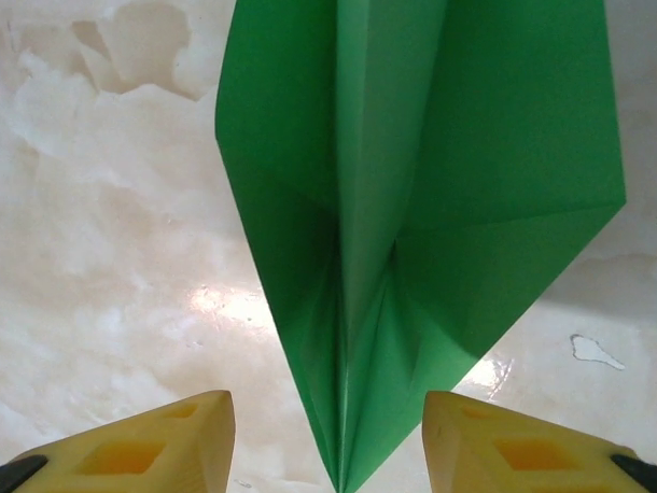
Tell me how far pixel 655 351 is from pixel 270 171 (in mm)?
115

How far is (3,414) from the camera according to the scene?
0.607 ft

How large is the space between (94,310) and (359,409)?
0.107 metres

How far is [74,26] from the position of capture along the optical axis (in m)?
0.130

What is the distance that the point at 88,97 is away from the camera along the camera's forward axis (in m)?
0.135

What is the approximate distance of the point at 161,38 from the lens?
125 millimetres

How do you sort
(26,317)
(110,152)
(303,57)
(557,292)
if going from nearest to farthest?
(303,57), (557,292), (110,152), (26,317)

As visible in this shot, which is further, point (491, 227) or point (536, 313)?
point (536, 313)

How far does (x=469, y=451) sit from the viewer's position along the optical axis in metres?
0.066

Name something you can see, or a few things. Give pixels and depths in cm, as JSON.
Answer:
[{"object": "plane", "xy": [434, 183], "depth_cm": 10.9}]

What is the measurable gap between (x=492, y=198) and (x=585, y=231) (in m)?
0.021

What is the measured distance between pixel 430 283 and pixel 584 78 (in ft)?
0.185

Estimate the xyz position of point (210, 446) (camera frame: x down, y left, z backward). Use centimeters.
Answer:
(3.6, 2.2, -7.6)

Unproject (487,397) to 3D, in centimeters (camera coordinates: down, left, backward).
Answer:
(4.7, -4.9, -13.1)

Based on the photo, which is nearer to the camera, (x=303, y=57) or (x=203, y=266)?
(x=303, y=57)

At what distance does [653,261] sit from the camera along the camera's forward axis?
0.362ft

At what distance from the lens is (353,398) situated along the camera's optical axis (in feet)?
0.370

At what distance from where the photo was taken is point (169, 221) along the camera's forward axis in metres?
0.140
